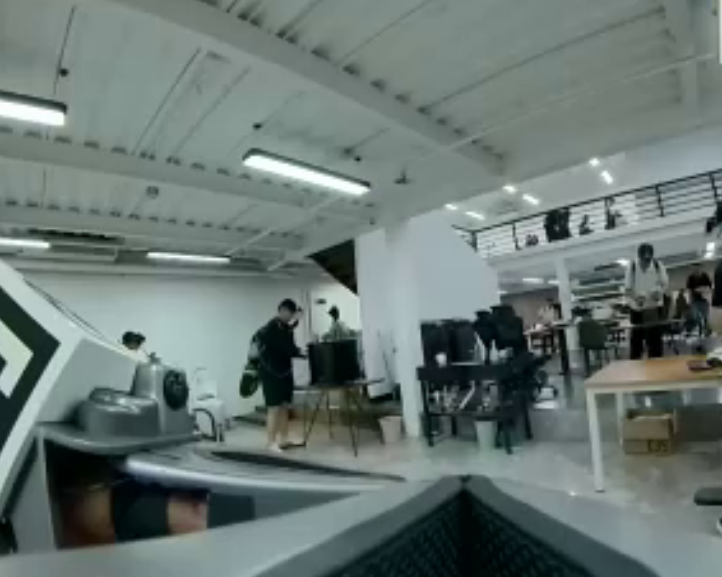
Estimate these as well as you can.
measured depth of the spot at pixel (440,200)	13 ft
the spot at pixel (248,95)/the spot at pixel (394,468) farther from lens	the spot at pixel (394,468)
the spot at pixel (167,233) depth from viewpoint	16 ft
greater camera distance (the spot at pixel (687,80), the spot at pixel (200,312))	the spot at pixel (200,312)
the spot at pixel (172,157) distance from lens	11 ft
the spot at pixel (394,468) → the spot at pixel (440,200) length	9 ft
